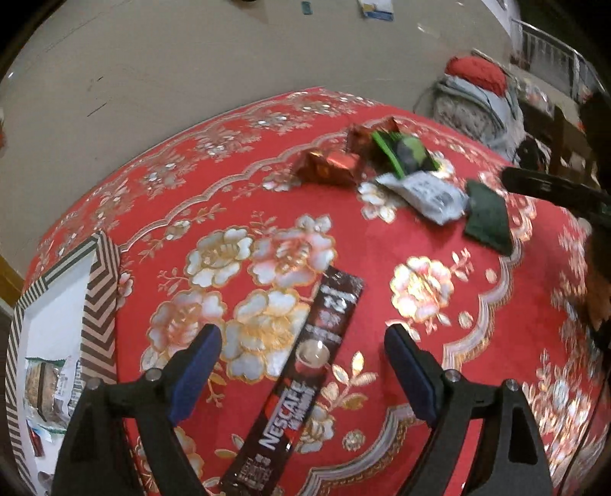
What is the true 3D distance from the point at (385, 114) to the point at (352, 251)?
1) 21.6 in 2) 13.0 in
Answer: 2
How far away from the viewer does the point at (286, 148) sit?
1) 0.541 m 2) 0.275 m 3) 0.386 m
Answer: 2
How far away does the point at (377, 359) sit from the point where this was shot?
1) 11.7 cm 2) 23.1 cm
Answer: 1
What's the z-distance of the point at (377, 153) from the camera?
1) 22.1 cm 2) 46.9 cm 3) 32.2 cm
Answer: 1
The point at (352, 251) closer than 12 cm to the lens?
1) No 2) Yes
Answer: 1
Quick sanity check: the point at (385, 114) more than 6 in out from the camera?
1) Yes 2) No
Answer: 1
